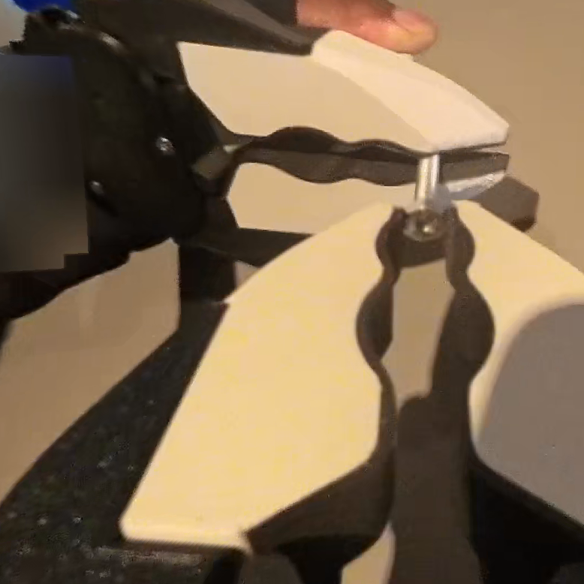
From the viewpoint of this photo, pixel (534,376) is 0.077 m away.
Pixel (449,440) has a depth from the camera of 0.205 m.
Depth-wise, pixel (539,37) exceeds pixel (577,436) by 0.166 m.
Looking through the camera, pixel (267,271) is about 0.101 m away.
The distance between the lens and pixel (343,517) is 0.073 m.
